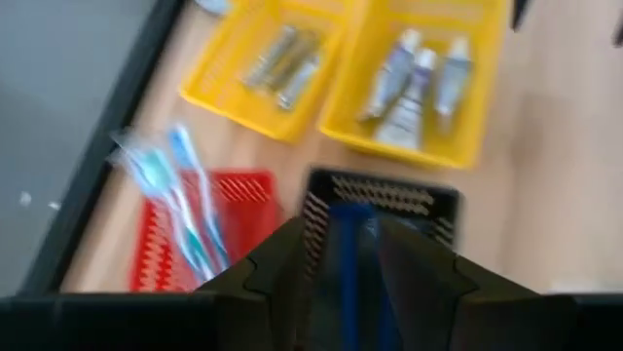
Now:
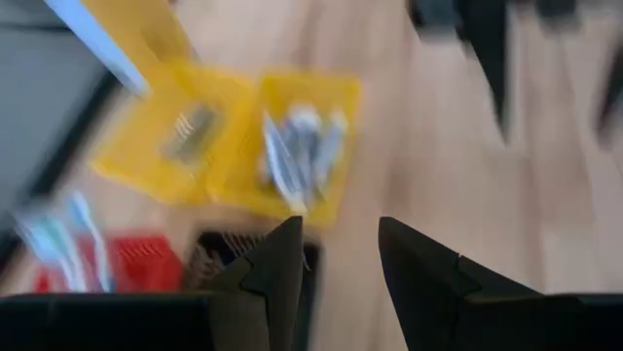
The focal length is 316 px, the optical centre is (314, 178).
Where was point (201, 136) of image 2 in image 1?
[293, 63]
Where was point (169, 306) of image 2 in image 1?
on the gripper
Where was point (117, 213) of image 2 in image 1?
[203, 145]
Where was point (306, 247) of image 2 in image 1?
[436, 195]
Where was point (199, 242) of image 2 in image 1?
[309, 182]
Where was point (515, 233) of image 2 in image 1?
out of view
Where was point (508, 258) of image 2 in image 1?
out of view
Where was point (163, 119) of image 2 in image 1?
[250, 41]
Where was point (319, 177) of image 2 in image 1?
[441, 117]
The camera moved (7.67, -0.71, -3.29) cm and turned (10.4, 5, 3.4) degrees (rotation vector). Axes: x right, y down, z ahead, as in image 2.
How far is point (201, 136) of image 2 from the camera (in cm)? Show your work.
Match in image 1: (293, 63)
Lens distortion: small
With the camera's turn undone = (293, 63) rotated by (-10.4, -5, -3.4) degrees = (262, 126)
Disparity in x = 262 - 201 = 61 px
Pixels from centre = 262 - 314 = -52 px
Depth = (focal length * move right - pixels from centre * move ahead) / disparity = (316 * 7.67 - (-52) * (-3.29)) / 61 = (2423.72 - 171.08) / 61 = 2252.64 / 61 = 36.9 cm
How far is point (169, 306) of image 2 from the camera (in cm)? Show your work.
Match in image 1: it moves with the camera, so can't triangulate
Estimated depth: about 3.5 cm
